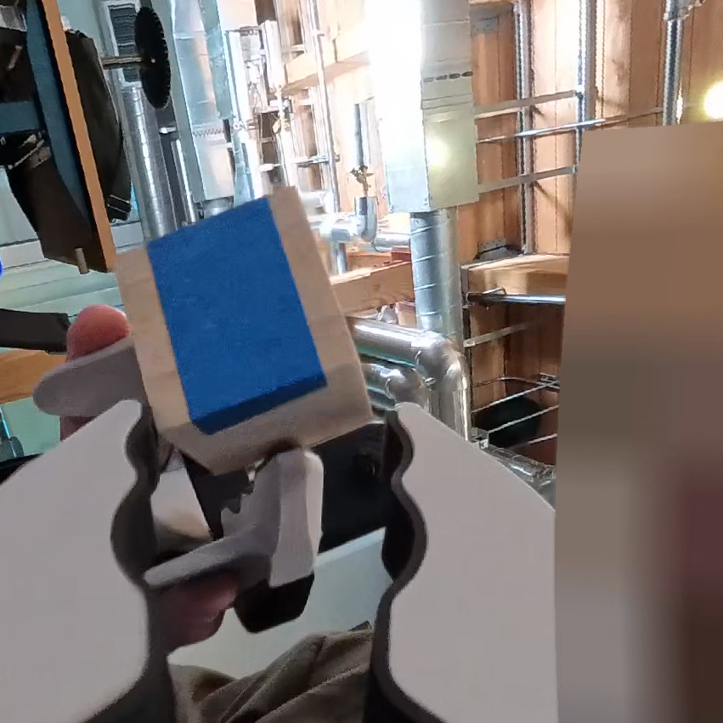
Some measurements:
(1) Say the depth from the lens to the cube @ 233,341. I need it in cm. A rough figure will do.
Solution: About 13 cm.
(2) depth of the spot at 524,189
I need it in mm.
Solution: About 3685 mm.
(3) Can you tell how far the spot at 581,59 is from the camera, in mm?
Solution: About 3212 mm.
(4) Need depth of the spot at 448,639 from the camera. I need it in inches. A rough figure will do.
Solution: About 3 in.
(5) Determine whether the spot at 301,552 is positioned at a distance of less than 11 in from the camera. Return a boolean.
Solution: True
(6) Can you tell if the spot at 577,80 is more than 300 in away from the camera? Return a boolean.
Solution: False
